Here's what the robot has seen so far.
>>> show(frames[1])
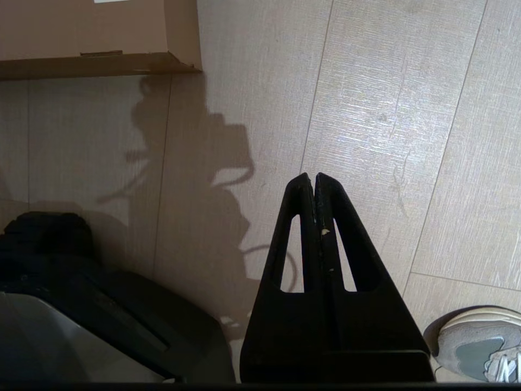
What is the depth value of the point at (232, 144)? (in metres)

approximately 0.513 m

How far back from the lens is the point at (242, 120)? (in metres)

approximately 0.502 m

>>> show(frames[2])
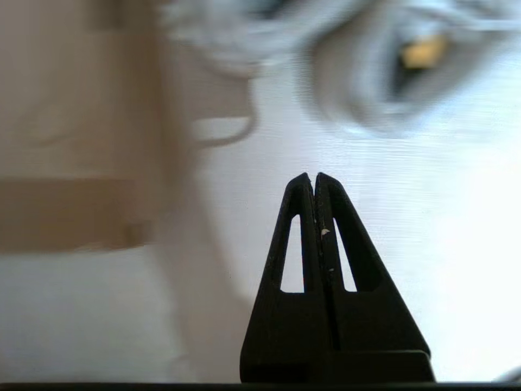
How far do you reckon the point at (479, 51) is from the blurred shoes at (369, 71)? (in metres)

approximately 0.100 m

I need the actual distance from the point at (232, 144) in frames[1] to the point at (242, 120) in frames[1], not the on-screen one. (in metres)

approximately 0.038 m

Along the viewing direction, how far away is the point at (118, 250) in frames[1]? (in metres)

approximately 0.573 m

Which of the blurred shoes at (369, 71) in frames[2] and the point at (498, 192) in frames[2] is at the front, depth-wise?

the blurred shoes at (369, 71) in frames[2]

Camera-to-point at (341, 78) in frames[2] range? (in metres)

approximately 0.308 m

